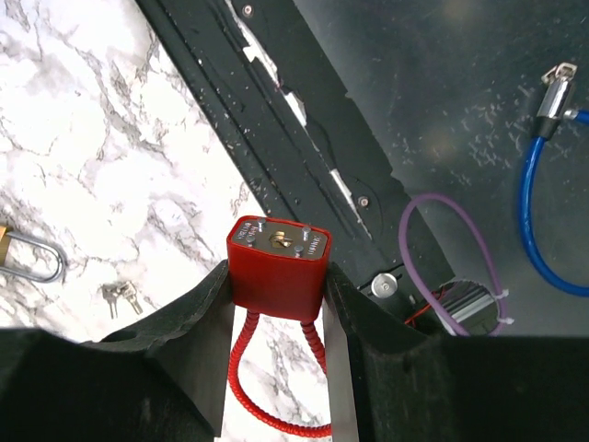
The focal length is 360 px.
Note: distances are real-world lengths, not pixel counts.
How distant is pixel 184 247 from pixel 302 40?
264 millimetres

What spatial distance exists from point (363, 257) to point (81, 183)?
0.332 meters

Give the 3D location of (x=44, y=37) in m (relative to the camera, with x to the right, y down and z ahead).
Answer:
(-0.272, -0.202, 0.384)

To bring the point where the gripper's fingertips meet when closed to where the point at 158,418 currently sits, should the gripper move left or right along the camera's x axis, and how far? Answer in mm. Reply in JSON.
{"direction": "left", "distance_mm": 18}

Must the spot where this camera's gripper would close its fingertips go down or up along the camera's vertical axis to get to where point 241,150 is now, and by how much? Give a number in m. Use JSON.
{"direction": "up", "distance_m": 0.104}

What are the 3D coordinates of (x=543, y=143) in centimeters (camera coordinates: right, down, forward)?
(27.1, -9.0, 39.2)

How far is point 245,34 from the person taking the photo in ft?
1.273

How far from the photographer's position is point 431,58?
0.394m

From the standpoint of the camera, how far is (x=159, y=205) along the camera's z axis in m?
0.409

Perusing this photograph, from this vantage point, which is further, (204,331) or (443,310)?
(443,310)

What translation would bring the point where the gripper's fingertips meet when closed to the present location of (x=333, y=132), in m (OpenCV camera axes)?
(0.047, -0.122, 0.252)

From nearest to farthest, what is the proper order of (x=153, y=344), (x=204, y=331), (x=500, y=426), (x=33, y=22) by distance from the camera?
(x=500, y=426) → (x=153, y=344) → (x=204, y=331) → (x=33, y=22)

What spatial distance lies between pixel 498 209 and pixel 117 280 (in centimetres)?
45.1

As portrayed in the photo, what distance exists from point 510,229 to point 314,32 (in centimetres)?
31.6

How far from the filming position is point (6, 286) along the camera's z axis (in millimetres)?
416

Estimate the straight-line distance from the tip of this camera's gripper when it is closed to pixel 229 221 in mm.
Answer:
274

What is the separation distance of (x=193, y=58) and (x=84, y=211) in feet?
0.695

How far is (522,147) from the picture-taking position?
0.408 meters

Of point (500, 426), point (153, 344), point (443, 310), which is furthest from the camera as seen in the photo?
point (443, 310)

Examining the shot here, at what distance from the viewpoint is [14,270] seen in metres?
0.411

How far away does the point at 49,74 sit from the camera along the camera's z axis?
1.275 ft

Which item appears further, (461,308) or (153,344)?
(461,308)

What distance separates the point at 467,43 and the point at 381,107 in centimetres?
11.6

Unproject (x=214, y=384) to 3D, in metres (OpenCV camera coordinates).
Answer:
(-0.022, 0.043, 0.096)

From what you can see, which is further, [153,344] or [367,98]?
[367,98]

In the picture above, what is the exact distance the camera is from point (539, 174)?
1.350 ft

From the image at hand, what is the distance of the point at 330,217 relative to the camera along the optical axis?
0.416m
